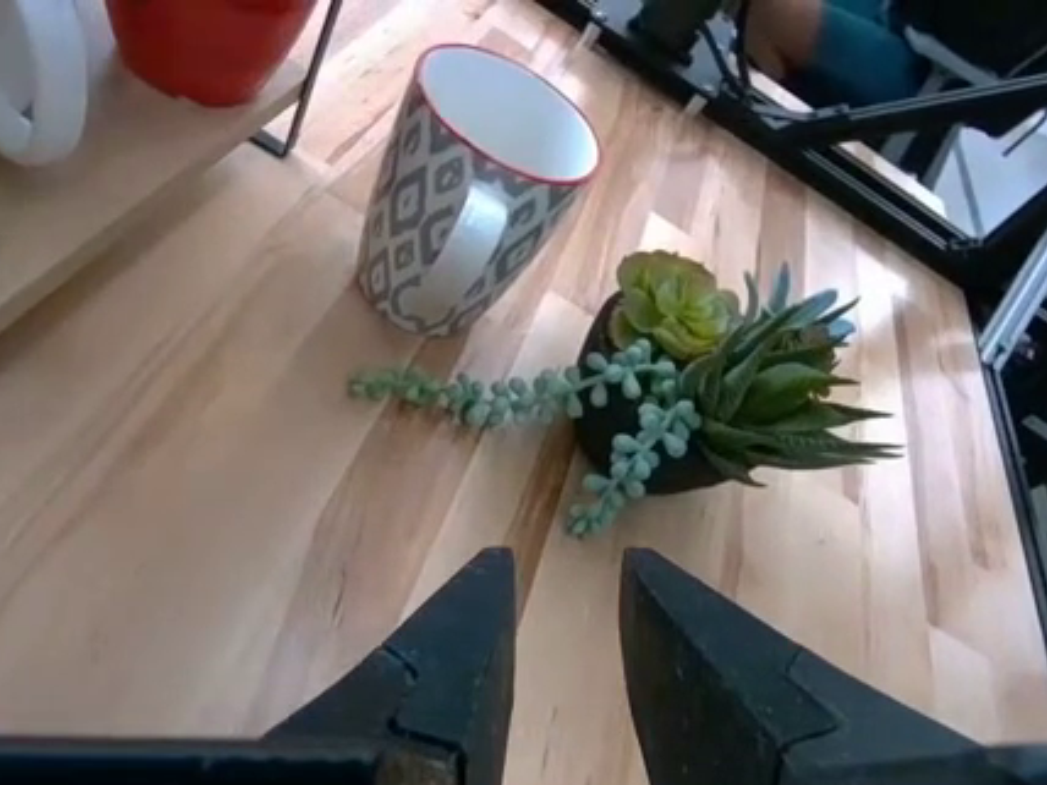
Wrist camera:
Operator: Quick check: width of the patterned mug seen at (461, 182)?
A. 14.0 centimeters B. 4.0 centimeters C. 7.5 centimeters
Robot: C
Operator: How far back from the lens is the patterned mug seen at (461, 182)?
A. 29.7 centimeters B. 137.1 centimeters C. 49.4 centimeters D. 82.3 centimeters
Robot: A
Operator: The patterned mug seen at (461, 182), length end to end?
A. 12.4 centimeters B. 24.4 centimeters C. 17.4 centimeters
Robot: A
